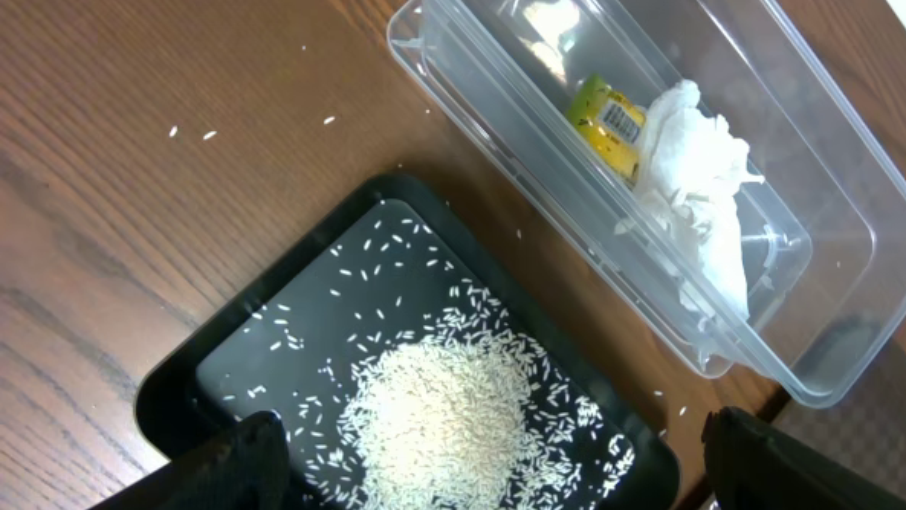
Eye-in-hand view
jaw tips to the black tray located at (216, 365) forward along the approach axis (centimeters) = 15.4
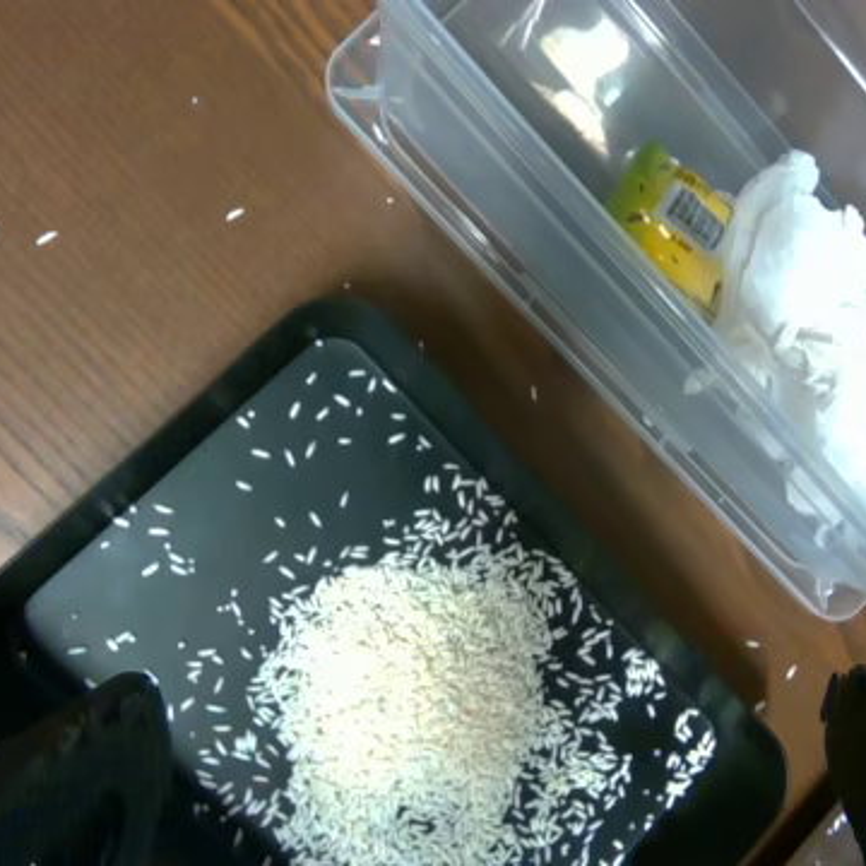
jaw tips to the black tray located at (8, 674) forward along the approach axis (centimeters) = 13.5
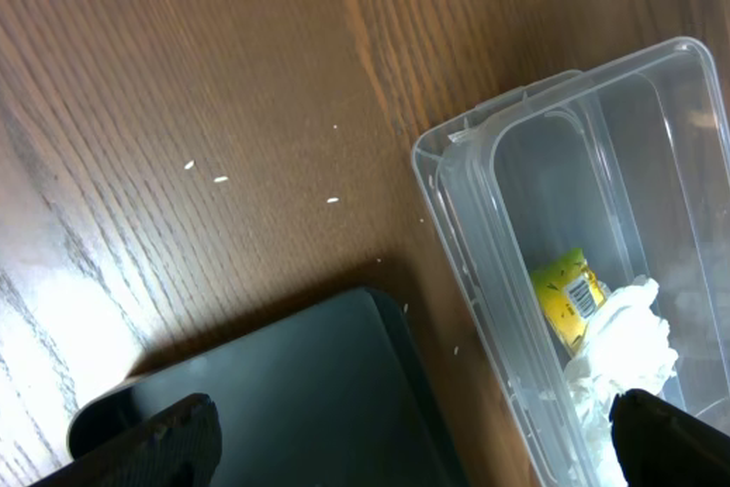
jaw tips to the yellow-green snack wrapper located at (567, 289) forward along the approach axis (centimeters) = 19.7
